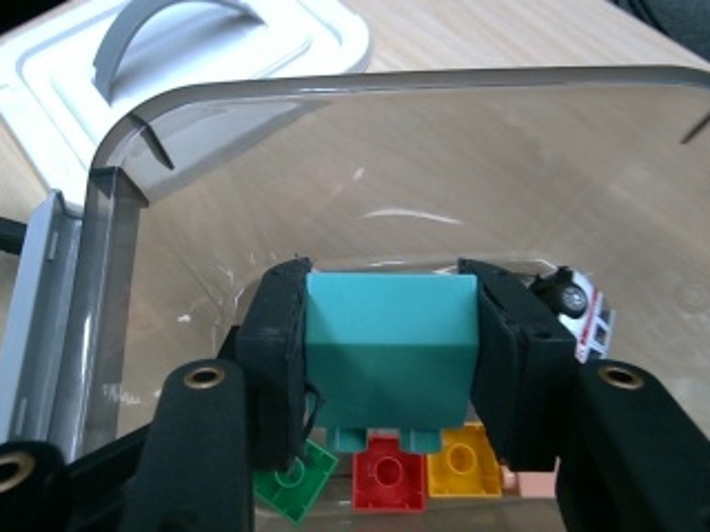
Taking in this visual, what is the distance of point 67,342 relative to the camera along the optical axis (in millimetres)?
134

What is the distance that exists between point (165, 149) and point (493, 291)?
0.133m

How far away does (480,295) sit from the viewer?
9.1cm

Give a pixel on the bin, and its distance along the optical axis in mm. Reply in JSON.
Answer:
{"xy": [429, 145], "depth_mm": 203}

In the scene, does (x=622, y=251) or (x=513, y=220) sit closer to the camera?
(x=622, y=251)

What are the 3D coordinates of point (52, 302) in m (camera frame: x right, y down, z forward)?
(-0.095, 0.011, 0.147)

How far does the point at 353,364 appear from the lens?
0.090m

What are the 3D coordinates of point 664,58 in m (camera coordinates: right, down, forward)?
(0.231, -0.155, 0.363)

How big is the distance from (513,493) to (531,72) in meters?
0.173

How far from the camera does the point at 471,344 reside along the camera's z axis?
0.088 meters

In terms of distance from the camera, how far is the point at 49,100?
31.1 cm

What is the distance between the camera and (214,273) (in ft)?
0.869

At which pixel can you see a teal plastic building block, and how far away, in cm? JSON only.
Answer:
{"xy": [389, 353], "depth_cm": 8.9}

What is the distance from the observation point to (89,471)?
0.062 m

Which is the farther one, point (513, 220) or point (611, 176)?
point (513, 220)

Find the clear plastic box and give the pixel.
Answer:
(112,275)

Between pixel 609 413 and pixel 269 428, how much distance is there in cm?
4.8

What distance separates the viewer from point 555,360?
7.3 centimetres

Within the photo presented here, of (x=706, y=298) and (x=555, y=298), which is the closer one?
(x=706, y=298)

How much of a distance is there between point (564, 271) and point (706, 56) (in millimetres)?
1402
